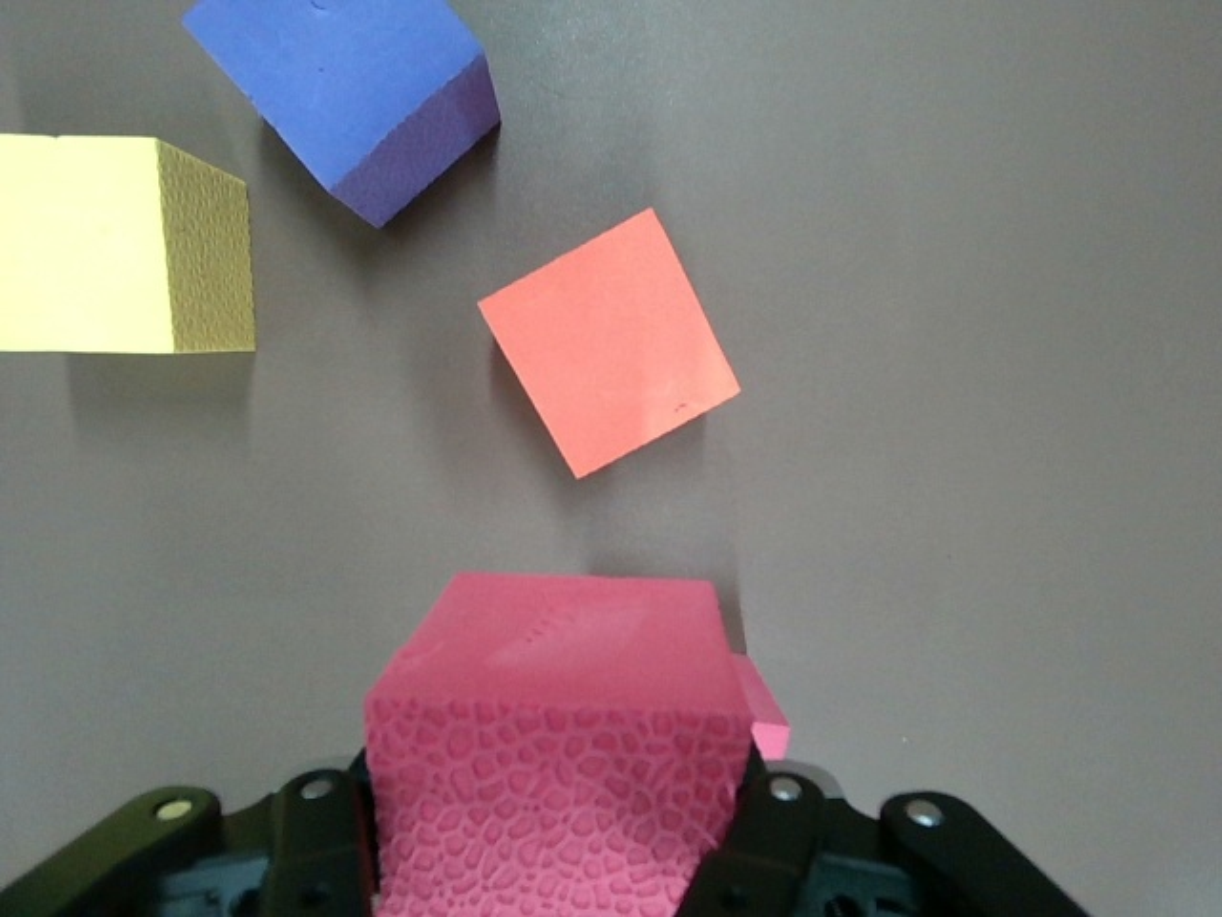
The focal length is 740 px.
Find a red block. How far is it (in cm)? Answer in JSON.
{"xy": [554, 669], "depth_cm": 12.2}
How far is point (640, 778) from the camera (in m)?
0.112
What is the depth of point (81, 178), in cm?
20.7
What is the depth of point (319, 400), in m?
0.280
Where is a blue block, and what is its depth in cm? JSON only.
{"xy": [354, 86], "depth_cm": 20.9}
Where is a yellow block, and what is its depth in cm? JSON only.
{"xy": [115, 245], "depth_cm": 21.0}
